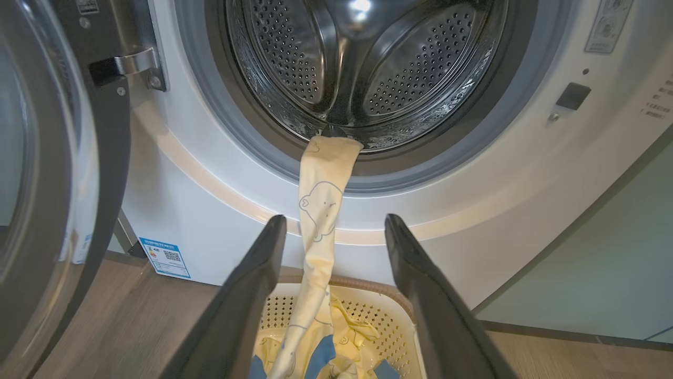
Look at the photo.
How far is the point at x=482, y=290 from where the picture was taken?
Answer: It's roughly 41.1 centimeters from the lens.
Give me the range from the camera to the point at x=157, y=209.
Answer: Its depth is about 36.3 centimeters.
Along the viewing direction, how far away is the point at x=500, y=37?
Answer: Depth: 27.4 centimeters.
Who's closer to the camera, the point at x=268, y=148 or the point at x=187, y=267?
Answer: The point at x=268, y=148 is nearer.
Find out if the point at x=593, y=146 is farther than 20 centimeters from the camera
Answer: Yes.
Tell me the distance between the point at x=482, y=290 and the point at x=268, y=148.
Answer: My estimate is 39.8 centimeters.
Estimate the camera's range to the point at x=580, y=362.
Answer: The camera is 51.8 centimeters from the point at x=580, y=362.
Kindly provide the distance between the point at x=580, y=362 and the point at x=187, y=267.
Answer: Roughly 82.8 centimeters in a straight line.
